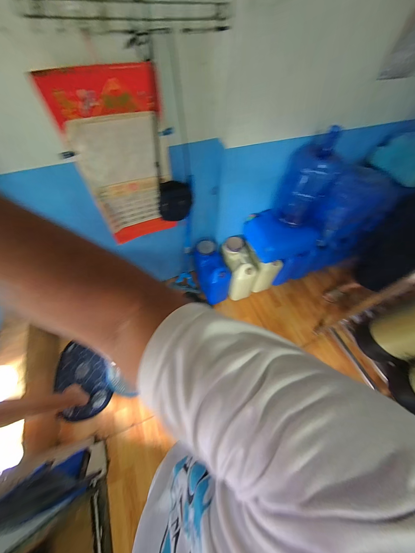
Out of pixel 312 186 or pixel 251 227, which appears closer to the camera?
pixel 312 186

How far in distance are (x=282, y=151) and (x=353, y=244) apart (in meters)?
0.822

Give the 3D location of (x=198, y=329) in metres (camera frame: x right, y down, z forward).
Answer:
(-0.007, 0.043, 0.156)

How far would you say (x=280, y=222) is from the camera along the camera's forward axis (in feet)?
3.743

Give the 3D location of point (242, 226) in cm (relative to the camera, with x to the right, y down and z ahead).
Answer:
(23.2, -32.6, 125.0)

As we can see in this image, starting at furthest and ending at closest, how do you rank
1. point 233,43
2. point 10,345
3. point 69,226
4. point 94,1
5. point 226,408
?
point 10,345 → point 69,226 → point 233,43 → point 94,1 → point 226,408

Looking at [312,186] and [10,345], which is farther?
[10,345]

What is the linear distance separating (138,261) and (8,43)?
2.906ft

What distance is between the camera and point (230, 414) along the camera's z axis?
125 mm

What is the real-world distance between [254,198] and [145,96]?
26.59 inches

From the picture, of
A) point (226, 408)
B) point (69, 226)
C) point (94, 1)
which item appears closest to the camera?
point (226, 408)

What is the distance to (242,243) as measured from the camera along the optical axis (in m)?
1.296

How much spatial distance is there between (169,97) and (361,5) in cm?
63.4

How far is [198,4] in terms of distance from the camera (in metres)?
0.528

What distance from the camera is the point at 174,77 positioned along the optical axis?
621 mm

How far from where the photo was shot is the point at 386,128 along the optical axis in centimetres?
95.8

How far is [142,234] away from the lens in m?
1.119

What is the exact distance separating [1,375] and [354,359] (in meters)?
1.825

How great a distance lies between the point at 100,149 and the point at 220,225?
2.433 feet

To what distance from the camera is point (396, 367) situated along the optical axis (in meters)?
1.071

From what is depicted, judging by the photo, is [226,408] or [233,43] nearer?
[226,408]

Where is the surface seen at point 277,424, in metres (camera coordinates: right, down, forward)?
(0.041, 0.087, 0.112)

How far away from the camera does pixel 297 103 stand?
0.766m
